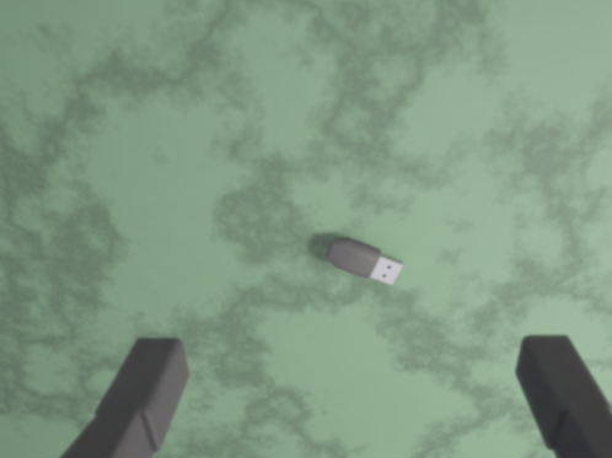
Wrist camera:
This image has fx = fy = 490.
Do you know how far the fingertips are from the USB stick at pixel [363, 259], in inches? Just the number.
4.7

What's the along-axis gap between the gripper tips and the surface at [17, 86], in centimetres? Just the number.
11.8

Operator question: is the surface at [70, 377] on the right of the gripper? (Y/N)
N.

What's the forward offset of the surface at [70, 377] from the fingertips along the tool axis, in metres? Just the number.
0.123

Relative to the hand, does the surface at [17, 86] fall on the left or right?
left

